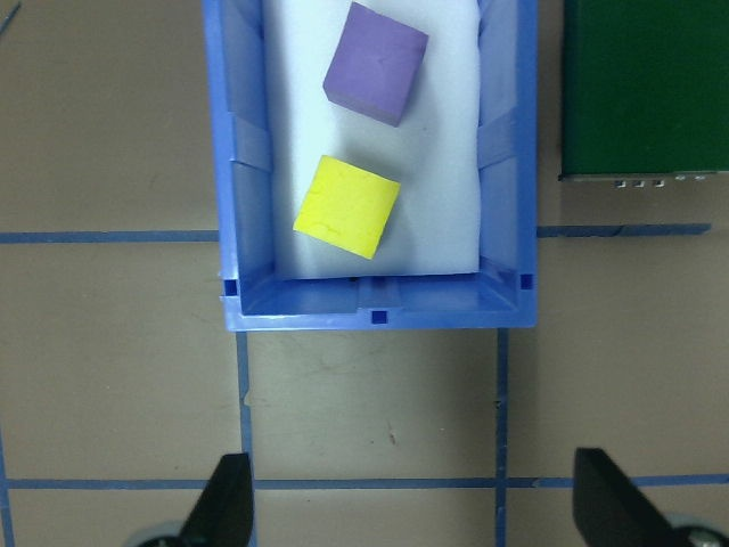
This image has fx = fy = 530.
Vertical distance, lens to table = 0.468 m
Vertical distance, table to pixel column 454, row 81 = 0.032 m
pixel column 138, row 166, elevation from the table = 0.000 m
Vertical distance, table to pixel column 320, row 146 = 0.034 m
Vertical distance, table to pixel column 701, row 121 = 0.072 m
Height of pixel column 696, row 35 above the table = 0.071 m
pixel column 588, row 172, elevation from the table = 0.071 m
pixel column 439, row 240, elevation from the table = 0.033 m
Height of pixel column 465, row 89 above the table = 0.032 m
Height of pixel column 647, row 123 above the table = 0.072 m
